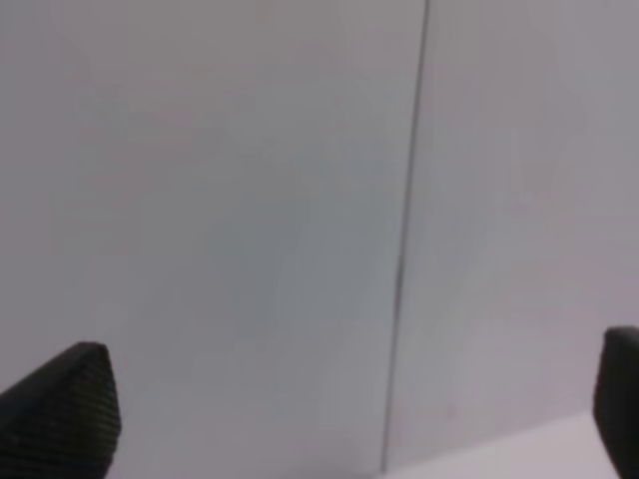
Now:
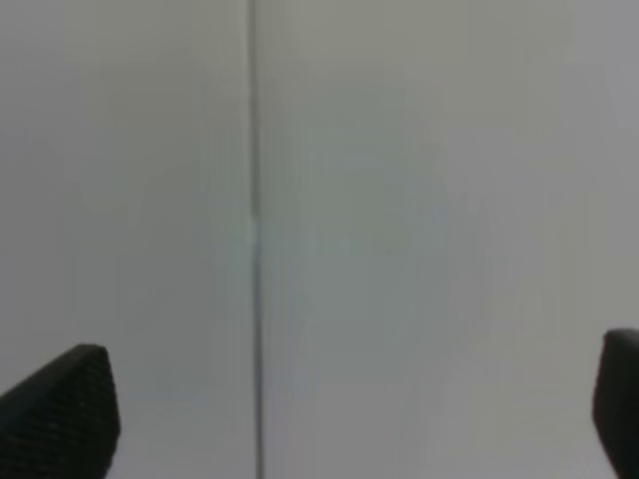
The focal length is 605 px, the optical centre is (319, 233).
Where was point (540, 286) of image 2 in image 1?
[219, 93]
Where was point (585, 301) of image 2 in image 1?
[271, 113]
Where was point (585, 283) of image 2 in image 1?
[271, 90]
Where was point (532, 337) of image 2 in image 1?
[210, 156]
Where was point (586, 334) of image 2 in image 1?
[272, 153]
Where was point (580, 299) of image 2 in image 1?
[265, 110]
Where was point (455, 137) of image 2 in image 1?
out of view
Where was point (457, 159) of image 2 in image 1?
out of view
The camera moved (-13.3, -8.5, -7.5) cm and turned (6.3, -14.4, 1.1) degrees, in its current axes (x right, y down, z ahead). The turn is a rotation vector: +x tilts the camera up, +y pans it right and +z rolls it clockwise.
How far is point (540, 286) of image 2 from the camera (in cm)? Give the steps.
Same point in image 1: (219, 93)
Lens distortion: small
With the camera's turn undone = (219, 93) rotated by (-6.3, 14.4, -1.1) degrees = (371, 163)
Shift in x = 371 − 540 = -169 px
Pixels from centre = 371 − 319 = 52 px
Depth = (focal length × move right − pixels from centre × move ahead) / shift = (605 × (-13.3) − 52 × (-7.5)) / (-169) = (-8046.5 − (-390)) / (-169) = -7656.5 / (-169) = 45.3 cm
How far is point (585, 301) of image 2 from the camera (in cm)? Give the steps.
Same point in image 1: (271, 113)
Lens distortion: small
With the camera's turn undone = (271, 113) rotated by (-6.3, 14.4, -1.1) degrees = (422, 180)
Shift in x = 422 − 585 = -163 px
Pixels from centre = 422 − 319 = 103 px
Depth = (focal length × move right − pixels from centre × move ahead) / shift = (605 × (-13.3) − 103 × (-7.5)) / (-163) = (-8046.5 − (-772.5)) / (-163) = -7274 / (-163) = 44.6 cm
